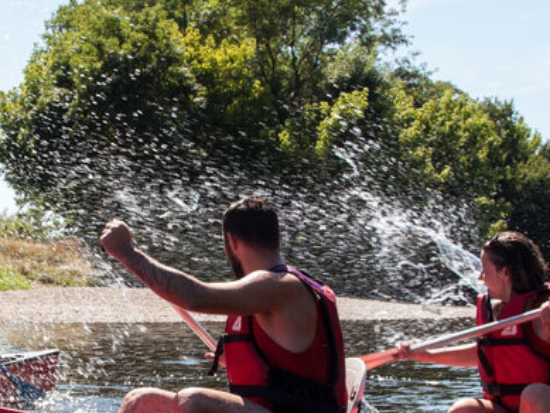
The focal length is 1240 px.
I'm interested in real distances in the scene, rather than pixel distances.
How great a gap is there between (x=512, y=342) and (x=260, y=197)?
257cm

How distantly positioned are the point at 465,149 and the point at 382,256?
9.79m

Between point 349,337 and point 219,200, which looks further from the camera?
point 219,200

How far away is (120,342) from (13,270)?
1960 cm

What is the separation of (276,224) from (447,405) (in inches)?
358

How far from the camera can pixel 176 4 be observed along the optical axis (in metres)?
60.5

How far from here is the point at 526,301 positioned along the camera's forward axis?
8.26 metres

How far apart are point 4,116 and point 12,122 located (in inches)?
18.9

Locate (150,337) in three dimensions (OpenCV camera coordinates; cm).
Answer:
(-277, 290, 2741)

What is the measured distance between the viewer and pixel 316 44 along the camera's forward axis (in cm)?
5948

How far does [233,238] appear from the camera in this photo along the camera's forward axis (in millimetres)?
6528

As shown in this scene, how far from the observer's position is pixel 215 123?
5109 cm

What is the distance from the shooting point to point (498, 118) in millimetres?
76681

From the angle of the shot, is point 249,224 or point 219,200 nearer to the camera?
point 249,224

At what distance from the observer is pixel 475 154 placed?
6195 centimetres

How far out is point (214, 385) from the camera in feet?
57.1

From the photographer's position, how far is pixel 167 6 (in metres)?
60.5

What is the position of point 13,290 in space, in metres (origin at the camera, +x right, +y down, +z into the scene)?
(-8.90, 2.86, 41.52)

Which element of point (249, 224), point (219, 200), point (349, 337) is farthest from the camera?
point (219, 200)

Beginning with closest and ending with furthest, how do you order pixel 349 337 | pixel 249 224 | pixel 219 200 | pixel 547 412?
pixel 249 224 < pixel 547 412 < pixel 349 337 < pixel 219 200

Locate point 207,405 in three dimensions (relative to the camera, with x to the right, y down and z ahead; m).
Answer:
(-0.38, 1.11, 6.94)

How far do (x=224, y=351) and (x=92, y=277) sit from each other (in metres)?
38.5

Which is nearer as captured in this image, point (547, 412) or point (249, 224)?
point (249, 224)
